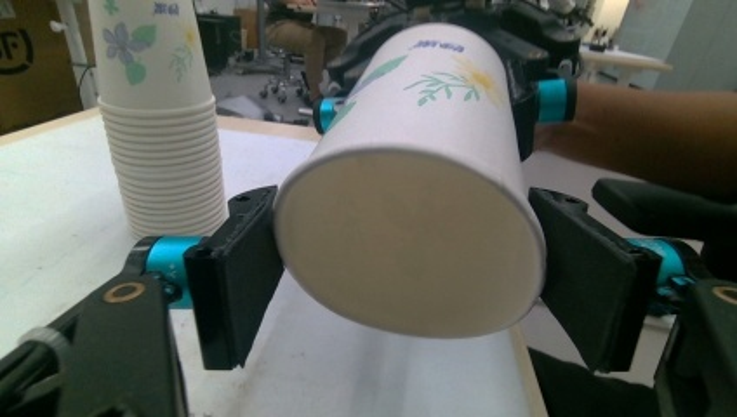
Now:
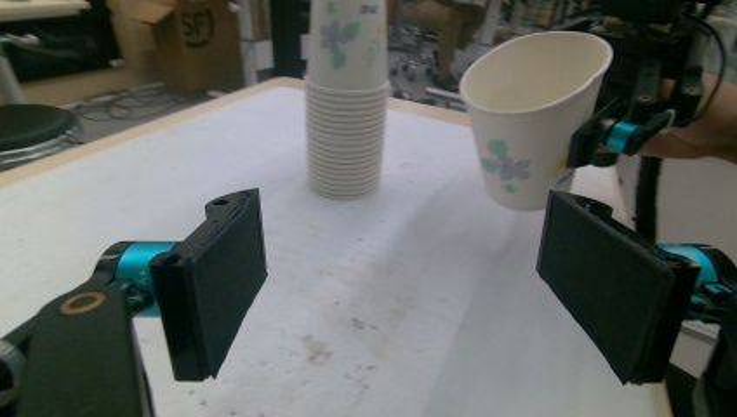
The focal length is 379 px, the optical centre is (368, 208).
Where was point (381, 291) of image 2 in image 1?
hidden
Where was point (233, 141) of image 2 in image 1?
[23, 187]
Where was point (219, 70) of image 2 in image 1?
[48, 100]
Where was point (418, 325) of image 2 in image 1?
[269, 398]
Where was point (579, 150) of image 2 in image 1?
moved
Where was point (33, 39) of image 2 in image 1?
out of view
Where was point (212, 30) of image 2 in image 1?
[31, 53]
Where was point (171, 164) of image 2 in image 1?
out of view
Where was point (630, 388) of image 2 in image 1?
[510, 412]
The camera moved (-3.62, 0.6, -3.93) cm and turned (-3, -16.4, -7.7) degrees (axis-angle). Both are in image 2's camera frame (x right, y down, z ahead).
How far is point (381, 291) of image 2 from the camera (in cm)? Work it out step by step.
In image 1: hidden, so can't triangulate
Estimated depth ~ 25.7 cm
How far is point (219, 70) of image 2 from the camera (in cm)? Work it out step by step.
In image 1: (48, 100)
Lens distortion: small
Corrected for the turn = (48, 100) rotated by (3, 16.4, 7.7) degrees = (212, 68)
Disparity in x = 212 - 219 = -7 px, too small to triangulate
Estimated depth ~ 243.9 cm
